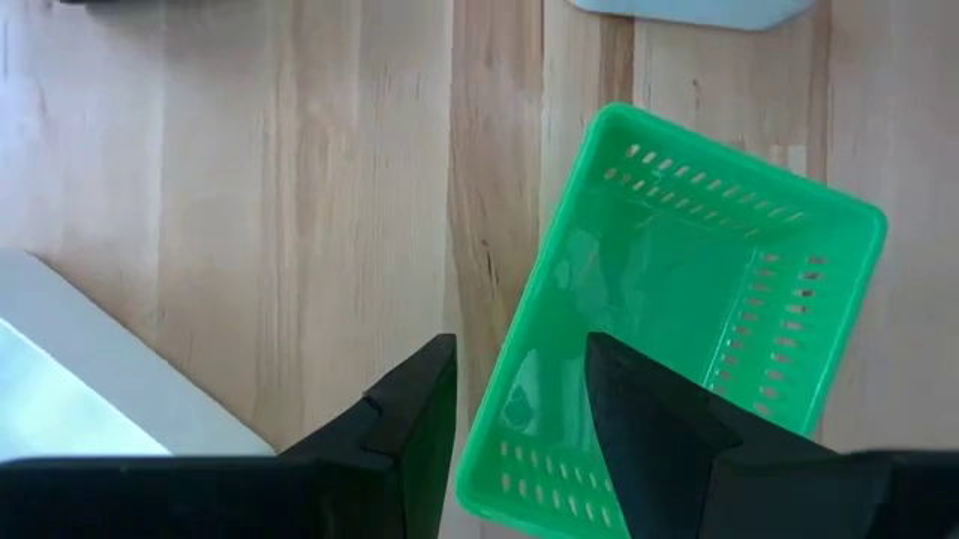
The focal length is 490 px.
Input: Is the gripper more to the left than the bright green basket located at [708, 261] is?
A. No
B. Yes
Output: B
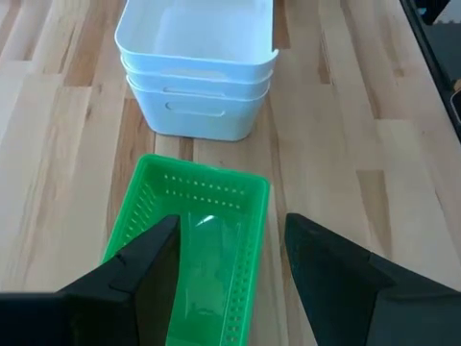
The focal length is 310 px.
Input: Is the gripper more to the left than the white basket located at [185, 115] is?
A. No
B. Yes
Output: A
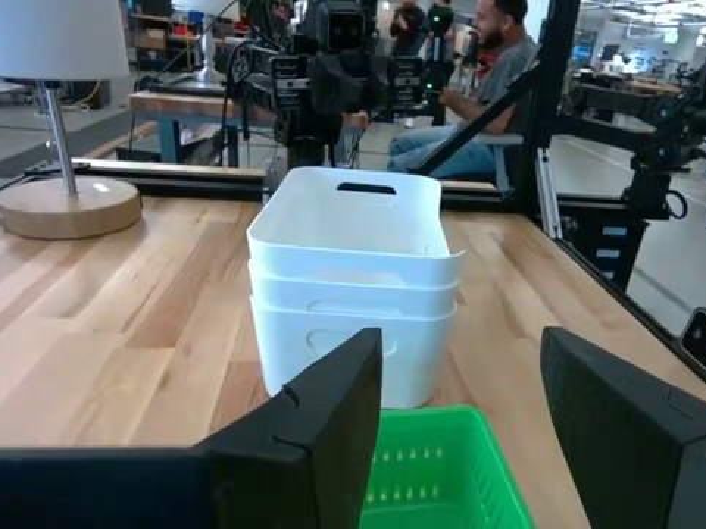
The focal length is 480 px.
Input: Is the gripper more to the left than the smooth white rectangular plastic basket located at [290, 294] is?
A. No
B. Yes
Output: A
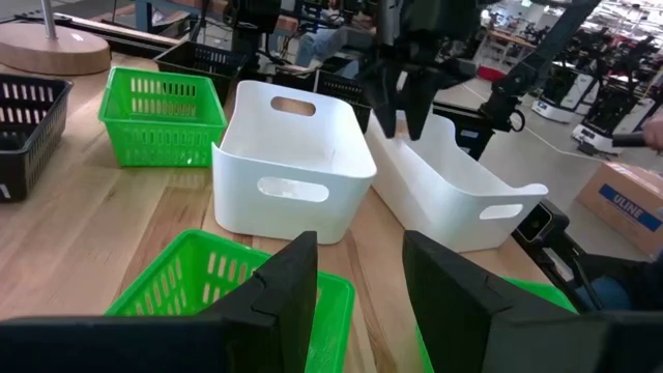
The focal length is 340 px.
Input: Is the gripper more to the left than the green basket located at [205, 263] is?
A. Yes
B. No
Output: B
